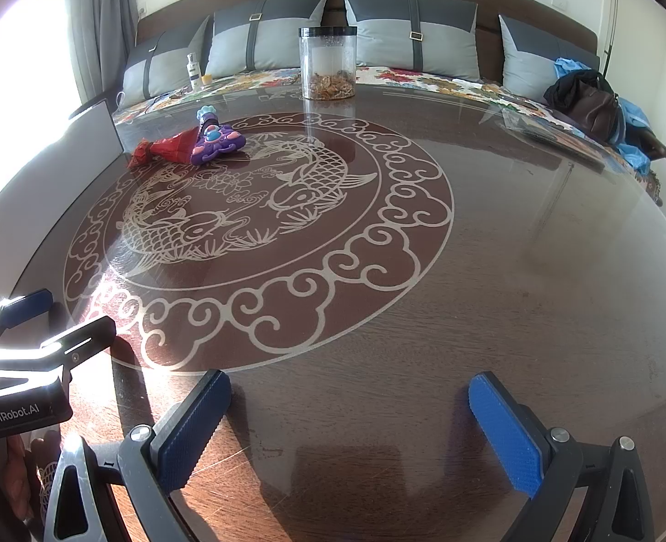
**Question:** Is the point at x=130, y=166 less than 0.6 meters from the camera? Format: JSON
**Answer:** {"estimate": true}

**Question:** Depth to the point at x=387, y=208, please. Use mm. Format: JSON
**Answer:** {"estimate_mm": 182}

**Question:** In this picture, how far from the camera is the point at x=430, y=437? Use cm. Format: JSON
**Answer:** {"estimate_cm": 9.3}

